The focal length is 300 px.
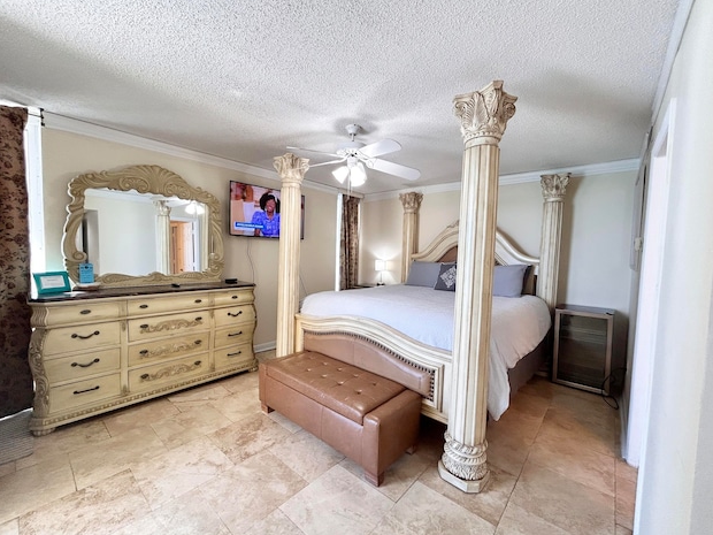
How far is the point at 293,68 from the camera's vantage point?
5.73 feet

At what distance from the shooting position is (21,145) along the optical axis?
2.28 meters

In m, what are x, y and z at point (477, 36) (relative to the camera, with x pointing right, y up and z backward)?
(0.58, 1.10, -1.44)

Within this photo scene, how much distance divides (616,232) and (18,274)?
555 centimetres

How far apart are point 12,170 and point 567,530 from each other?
4258 millimetres

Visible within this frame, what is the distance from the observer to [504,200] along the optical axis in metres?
3.98

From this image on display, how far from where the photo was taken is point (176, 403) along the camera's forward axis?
2.61 metres

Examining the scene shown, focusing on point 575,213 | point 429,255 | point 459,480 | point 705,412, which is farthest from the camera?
point 429,255

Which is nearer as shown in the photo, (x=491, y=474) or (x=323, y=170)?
(x=491, y=474)

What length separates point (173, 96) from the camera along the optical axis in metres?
2.10

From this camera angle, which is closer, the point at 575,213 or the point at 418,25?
the point at 418,25

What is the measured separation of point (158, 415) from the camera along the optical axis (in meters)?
2.40

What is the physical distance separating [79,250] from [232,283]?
4.33 feet

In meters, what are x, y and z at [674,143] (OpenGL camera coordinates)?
(1.31, 0.51, -1.25)

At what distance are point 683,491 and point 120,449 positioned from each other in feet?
9.07

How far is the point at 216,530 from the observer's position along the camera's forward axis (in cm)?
143

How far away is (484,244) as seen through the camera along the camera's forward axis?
1662 mm

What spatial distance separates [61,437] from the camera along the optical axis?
2.09 metres

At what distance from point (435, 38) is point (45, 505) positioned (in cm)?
309

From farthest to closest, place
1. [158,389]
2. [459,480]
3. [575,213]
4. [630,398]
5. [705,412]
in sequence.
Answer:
[575,213] > [158,389] > [630,398] > [459,480] > [705,412]

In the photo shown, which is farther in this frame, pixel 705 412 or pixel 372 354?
pixel 372 354

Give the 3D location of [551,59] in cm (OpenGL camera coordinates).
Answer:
(102, 109, -159)

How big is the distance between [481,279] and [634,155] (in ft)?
9.12
